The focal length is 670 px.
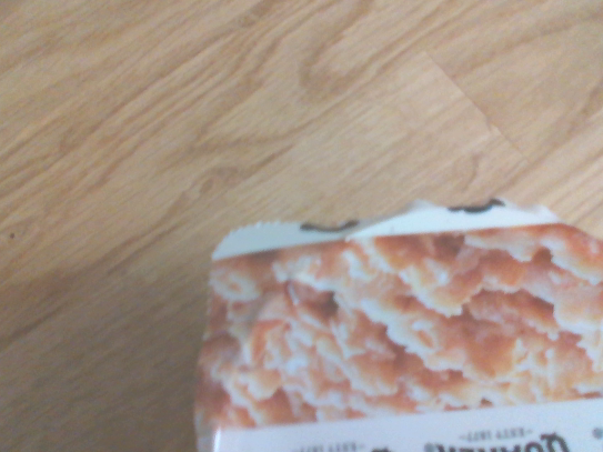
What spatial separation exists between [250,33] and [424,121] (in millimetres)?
69

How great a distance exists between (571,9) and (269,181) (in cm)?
12.3

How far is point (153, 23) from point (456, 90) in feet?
0.36

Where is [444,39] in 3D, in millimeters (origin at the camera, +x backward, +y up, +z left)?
(-237, 65, -50)

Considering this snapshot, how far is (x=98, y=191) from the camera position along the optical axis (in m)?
0.22

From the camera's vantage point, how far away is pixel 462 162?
22.2cm

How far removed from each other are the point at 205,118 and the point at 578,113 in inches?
4.88

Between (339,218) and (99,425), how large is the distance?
9.6cm

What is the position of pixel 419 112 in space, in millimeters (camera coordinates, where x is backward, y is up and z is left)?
(-228, 38, -40)

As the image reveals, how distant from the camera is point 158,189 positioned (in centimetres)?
22.0

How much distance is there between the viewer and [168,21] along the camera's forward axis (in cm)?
24.1

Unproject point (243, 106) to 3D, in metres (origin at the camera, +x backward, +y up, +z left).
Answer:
(-0.230, 0.041, 0.020)

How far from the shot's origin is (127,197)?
21.9 centimetres

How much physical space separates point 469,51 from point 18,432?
189 mm

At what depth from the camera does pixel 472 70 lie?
23.3 cm

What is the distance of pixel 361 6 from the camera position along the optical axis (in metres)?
0.24

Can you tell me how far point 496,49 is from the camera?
0.23 m

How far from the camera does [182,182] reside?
0.22 meters
